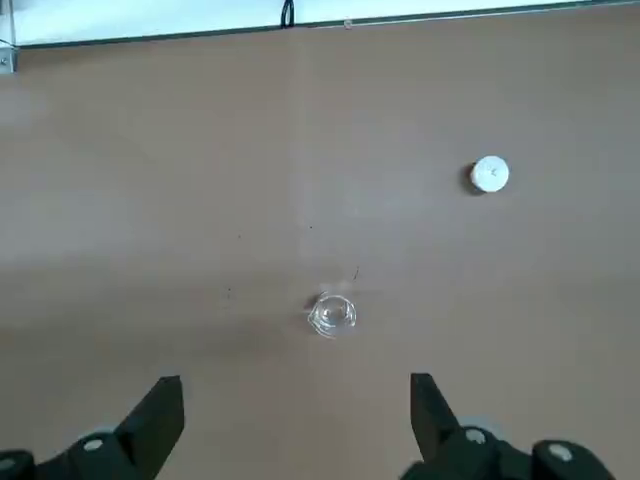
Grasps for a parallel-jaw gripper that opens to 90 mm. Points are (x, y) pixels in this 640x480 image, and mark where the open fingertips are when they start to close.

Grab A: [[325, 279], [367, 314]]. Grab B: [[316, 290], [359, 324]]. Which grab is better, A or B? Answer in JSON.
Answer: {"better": "B", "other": "slips"}

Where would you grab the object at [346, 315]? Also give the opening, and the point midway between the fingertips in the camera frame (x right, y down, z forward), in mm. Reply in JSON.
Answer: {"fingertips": [[304, 314], [360, 309]], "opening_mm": 85, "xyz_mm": [17, 106, 583]}

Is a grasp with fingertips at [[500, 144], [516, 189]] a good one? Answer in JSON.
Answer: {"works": false, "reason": "slips"}

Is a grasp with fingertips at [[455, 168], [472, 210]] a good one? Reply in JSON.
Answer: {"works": false, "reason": "misses"}

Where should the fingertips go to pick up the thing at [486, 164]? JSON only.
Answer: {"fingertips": [[476, 154], [493, 198]]}

